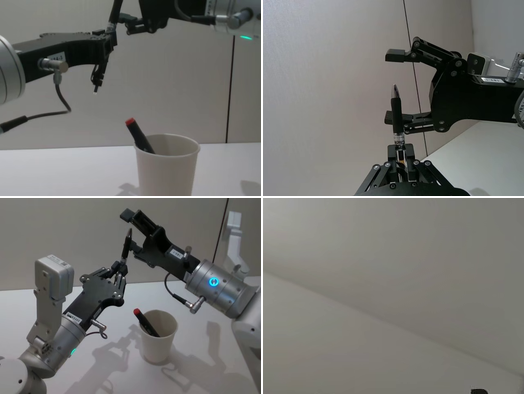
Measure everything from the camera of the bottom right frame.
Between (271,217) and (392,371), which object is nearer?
(271,217)

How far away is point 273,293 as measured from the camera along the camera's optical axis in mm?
921

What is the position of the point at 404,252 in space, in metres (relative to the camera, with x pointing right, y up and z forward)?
(0.017, 0.070, 0.544)

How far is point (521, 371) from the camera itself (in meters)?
0.831

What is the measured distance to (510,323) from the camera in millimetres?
617

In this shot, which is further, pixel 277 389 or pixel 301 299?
pixel 301 299

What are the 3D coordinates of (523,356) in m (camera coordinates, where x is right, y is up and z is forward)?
(0.288, -0.134, 0.733)

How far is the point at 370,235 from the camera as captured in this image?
1.783 ft

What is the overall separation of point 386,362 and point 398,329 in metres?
0.097

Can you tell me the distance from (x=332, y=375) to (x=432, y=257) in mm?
462

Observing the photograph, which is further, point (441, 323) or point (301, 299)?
point (301, 299)

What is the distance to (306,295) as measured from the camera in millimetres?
928

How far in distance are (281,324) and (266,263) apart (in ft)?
0.541

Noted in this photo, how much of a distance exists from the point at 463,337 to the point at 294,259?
0.435m

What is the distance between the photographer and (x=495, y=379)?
872mm

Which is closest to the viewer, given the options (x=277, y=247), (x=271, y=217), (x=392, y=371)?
(x=271, y=217)

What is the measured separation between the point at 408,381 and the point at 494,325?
0.982 feet

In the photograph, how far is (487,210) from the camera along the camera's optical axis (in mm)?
387

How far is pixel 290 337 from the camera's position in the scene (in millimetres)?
871

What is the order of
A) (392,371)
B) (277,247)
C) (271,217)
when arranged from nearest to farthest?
(271,217) < (277,247) < (392,371)

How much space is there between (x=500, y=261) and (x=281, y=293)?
2.139 feet

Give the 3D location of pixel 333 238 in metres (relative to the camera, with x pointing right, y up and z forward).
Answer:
(-0.107, 0.102, 0.604)

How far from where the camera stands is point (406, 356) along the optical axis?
0.879 metres
